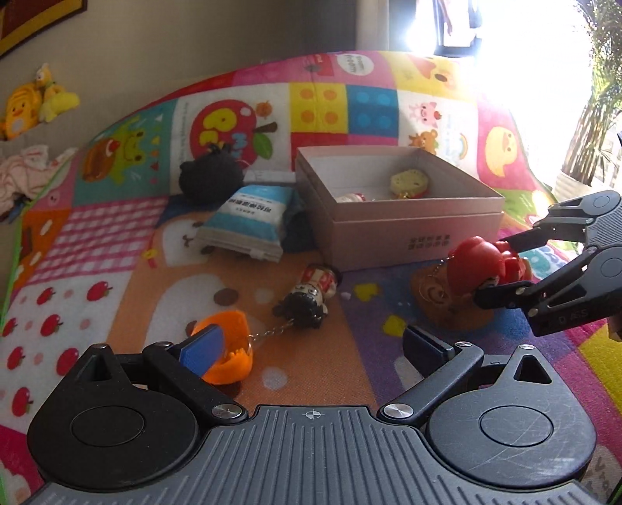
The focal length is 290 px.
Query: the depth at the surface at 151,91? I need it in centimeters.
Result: ~82.5 centimeters.
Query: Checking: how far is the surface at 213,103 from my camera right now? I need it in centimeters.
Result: ~41.9 centimeters.
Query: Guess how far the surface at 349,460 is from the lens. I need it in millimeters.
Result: ~44 millimeters.
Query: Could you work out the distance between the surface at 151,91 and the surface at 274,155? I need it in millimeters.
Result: ~787 millimeters.
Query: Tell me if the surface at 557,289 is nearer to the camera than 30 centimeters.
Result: Yep.
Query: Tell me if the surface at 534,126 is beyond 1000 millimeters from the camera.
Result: Nope.
